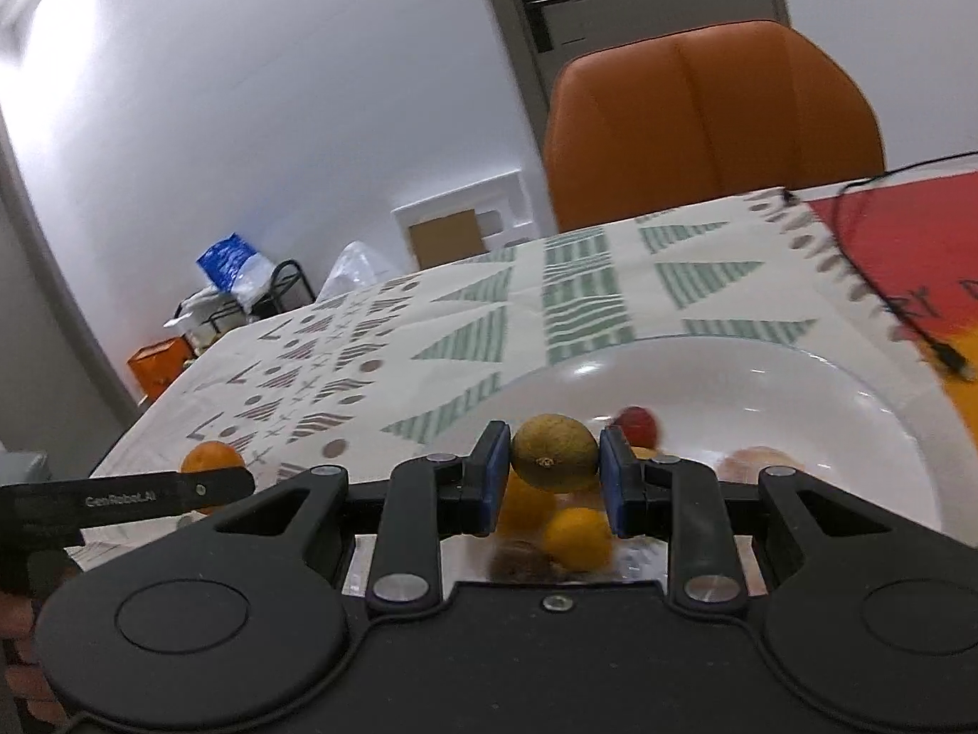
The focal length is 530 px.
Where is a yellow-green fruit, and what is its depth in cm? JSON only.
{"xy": [552, 449], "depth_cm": 12.4}
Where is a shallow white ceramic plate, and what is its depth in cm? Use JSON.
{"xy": [718, 395], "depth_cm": 21.9}
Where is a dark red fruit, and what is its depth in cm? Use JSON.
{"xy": [643, 427], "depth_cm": 21.5}
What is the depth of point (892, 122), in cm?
99.6
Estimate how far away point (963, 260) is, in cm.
28.2
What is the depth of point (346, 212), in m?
1.74
